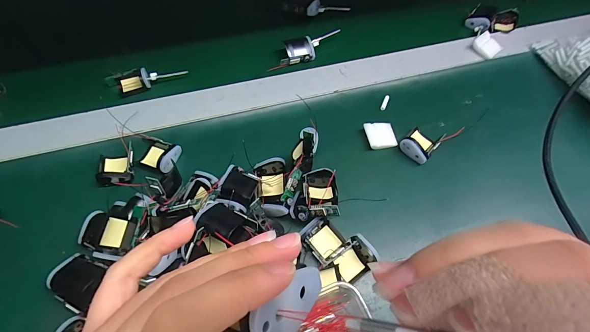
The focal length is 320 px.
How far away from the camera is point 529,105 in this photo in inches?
16.96

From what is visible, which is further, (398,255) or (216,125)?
(216,125)

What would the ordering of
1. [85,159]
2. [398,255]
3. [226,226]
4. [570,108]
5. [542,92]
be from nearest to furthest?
[226,226], [398,255], [85,159], [570,108], [542,92]

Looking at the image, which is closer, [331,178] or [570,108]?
[331,178]

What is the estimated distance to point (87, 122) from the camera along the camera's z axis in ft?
1.28

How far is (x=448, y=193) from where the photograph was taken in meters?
0.37

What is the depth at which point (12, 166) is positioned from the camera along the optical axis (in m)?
0.35

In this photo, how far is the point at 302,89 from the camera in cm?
42.5

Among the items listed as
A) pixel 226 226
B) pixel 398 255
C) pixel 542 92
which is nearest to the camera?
pixel 226 226

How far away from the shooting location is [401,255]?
0.33 m

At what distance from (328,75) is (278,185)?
182mm

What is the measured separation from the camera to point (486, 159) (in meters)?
0.39

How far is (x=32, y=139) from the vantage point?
381 mm

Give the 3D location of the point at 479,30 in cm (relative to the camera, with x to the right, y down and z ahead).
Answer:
(28.6, -21.0, 49.0)

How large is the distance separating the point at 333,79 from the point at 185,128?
8.21 inches

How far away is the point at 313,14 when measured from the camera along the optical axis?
0.50 metres

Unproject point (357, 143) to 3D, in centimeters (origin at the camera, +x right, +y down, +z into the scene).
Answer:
(7.7, -2.7, 38.6)

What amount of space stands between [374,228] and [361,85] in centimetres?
20.4

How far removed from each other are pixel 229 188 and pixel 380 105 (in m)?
0.23

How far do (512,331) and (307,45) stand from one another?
17.50 inches

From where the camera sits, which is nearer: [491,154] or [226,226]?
[226,226]

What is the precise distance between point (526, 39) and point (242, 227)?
1.657ft

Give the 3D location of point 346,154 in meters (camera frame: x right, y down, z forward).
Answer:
(0.061, -0.014, 0.378)
